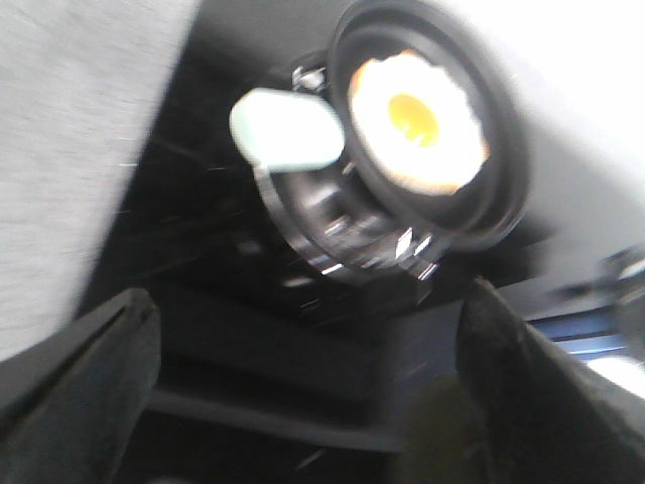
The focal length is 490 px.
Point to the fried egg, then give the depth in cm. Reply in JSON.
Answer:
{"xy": [415, 121], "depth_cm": 30.5}

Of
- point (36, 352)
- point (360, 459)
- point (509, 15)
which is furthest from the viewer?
point (509, 15)

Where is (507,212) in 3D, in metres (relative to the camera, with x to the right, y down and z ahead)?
(0.119, -0.005, 0.320)

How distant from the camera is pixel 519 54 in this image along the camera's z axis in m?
0.59

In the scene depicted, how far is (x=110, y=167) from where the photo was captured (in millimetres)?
265

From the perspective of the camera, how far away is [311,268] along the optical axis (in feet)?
1.04

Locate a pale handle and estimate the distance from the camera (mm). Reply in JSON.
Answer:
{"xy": [287, 130], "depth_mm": 197}

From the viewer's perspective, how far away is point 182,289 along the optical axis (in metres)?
0.26

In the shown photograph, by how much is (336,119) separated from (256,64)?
0.410ft

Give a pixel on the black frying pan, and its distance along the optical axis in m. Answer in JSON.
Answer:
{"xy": [504, 202], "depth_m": 0.327}

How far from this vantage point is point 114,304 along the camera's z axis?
0.09 metres

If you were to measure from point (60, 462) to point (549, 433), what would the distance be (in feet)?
0.23

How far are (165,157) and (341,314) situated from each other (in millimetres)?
144

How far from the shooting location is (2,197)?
23.3cm

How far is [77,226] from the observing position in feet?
0.81

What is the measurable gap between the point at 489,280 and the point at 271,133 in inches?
11.39

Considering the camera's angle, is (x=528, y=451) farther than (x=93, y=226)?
No

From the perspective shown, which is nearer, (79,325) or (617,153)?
(79,325)

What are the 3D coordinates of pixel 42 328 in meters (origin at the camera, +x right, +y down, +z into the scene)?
(-0.127, 0.049, 0.225)

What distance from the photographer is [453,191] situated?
315 millimetres
